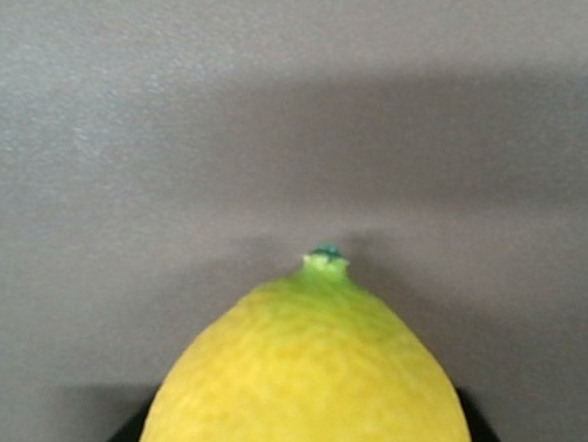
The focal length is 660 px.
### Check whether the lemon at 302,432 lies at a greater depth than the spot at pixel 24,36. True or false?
false

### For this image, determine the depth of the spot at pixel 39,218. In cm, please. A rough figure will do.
~15 cm

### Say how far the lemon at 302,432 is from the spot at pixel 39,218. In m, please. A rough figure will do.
~0.08 m

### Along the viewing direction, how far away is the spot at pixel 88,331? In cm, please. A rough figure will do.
~15 cm

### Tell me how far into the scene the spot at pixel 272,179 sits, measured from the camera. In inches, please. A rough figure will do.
~6 in

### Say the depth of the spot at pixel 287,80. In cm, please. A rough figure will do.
~14 cm

